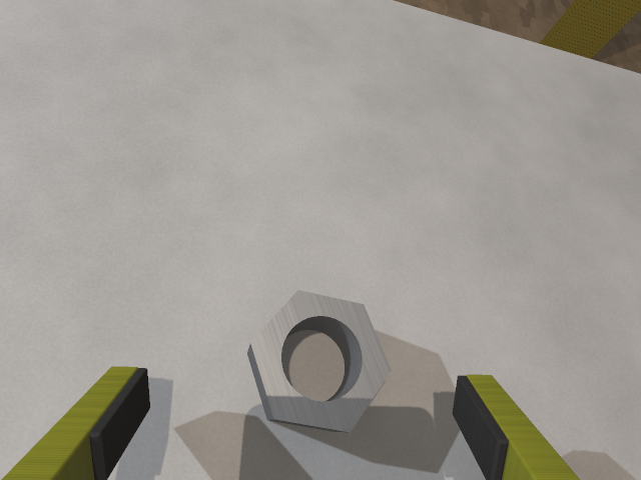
The lateral move that lines the hand up with the nut is 1.3 centimetres right.
You point straight at pixel (52,158) after moving 8.0 centimetres left and 5.2 centimetres up.
The photo places pixel (311,59) at a depth of 16.9 centimetres.
